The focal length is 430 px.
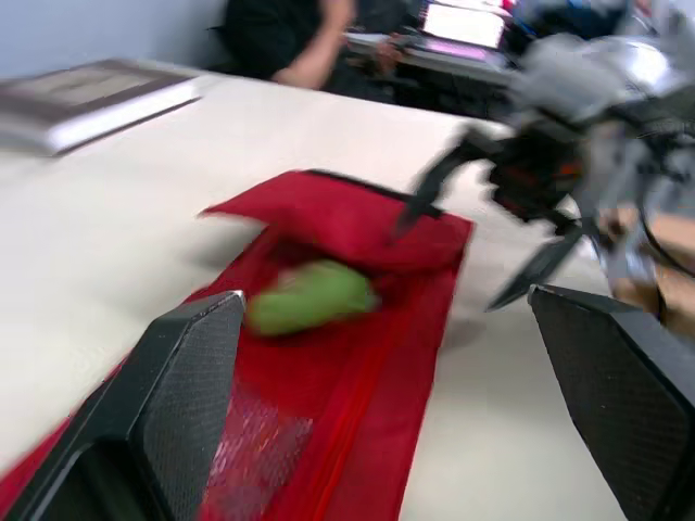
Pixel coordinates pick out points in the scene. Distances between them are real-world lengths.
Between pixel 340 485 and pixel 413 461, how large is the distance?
1.69 inches

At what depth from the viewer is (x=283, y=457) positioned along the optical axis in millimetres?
213

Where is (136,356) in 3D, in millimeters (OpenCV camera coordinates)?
(-34, 15, 67)

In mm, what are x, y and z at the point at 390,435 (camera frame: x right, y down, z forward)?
(22, 94, 234)

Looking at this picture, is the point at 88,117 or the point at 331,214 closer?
the point at 331,214

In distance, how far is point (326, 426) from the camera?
0.23 metres

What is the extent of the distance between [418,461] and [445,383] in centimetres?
5.9

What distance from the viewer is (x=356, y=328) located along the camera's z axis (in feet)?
0.95

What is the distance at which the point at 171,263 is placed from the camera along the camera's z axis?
322 millimetres

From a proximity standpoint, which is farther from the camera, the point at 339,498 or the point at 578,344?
the point at 339,498

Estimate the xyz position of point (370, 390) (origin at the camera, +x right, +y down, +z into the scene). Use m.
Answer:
(0.012, 0.075, 0.254)

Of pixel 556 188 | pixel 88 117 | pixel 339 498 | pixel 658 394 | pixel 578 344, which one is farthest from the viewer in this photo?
pixel 88 117

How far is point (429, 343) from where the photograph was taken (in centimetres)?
29.4

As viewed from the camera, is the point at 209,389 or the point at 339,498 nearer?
the point at 209,389

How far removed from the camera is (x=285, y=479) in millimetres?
206

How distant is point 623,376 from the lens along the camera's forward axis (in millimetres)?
68

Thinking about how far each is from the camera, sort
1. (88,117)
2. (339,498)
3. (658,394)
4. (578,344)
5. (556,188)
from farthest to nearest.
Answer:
(88,117), (556,188), (339,498), (578,344), (658,394)

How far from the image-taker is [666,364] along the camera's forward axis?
0.204ft

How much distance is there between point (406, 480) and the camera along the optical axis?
21.8 cm

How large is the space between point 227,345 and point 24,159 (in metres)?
0.49

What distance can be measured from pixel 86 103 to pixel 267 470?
504 millimetres

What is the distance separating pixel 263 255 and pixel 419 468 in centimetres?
19.1

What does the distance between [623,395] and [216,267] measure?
0.966 feet
